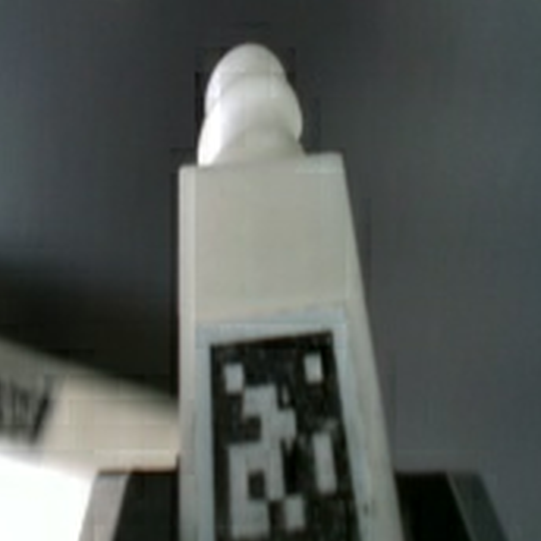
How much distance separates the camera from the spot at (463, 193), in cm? I'd say 16.3 centimeters.
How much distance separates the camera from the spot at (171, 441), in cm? I'd say 16.4 centimeters.
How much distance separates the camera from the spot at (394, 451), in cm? I'd say 18.1 centimeters.
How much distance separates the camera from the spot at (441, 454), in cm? I'd say 18.3 centimeters.
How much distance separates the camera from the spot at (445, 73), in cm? I'd say 15.4 centimeters.
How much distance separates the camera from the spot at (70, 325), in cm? I'd say 15.9 centimeters.
